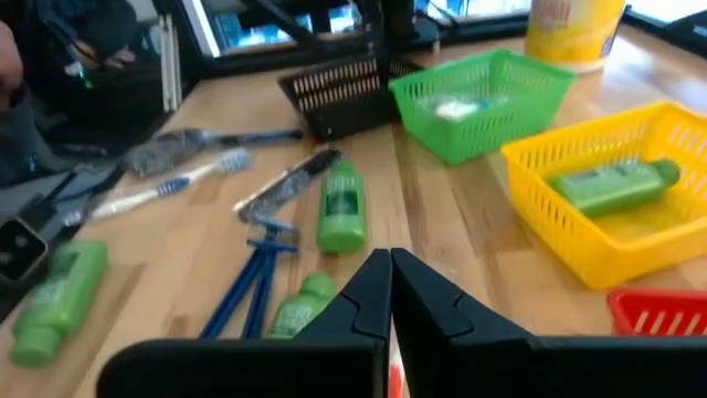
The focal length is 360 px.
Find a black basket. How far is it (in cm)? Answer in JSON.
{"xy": [320, 92], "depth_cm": 46.5}
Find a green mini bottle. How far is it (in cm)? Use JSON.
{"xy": [50, 318], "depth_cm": 24.0}
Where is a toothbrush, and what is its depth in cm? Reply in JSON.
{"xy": [232, 161], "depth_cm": 39.3}
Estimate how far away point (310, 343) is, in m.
0.035
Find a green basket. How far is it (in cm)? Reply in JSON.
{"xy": [519, 84], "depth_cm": 40.1}
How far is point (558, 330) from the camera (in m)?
0.215
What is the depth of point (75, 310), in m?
0.252
